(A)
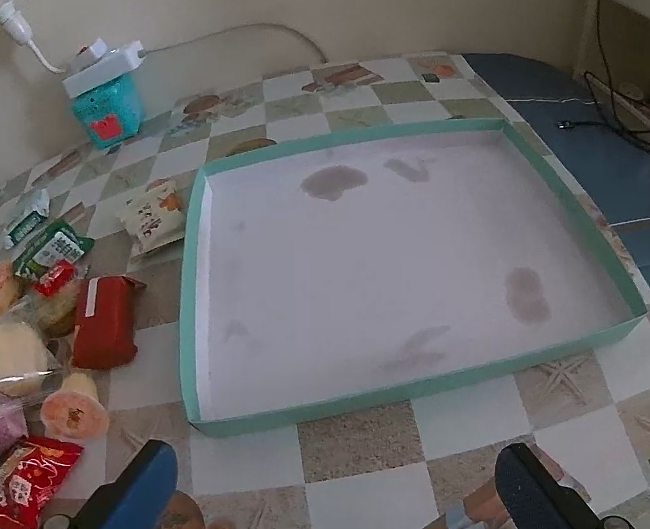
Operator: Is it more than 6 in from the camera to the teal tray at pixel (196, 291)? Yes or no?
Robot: Yes.
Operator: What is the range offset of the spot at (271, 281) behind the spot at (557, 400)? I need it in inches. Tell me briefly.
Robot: It's 3.0 in farther away.
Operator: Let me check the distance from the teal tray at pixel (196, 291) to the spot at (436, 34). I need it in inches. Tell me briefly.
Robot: It comes to 20.7 in.
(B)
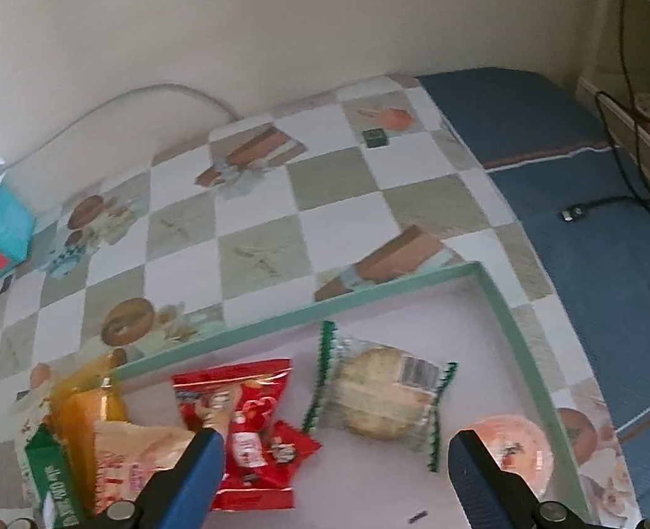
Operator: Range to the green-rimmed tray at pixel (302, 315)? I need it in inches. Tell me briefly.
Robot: Approximately 8.6 in.
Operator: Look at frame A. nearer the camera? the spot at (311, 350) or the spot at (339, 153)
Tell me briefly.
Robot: Should be the spot at (311, 350).
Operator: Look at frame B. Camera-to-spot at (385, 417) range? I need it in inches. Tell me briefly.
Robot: Depth: 7.1 in.
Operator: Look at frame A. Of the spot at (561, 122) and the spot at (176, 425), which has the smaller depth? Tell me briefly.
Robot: Should be the spot at (176, 425).
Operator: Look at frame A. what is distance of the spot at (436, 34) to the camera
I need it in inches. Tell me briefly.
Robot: Somewhere near 20.0 in.
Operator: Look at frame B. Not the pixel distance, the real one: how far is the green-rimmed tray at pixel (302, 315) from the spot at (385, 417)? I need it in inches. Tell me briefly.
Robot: Looks like 2.9 in.
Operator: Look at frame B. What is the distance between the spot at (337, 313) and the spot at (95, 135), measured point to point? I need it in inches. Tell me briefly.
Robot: Roughly 13.1 in.
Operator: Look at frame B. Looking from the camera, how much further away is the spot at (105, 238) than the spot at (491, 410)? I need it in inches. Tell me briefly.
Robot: The spot at (105, 238) is farther by 5.5 in.
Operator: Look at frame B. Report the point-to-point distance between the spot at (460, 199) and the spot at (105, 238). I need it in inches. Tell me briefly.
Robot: About 12.6 in.
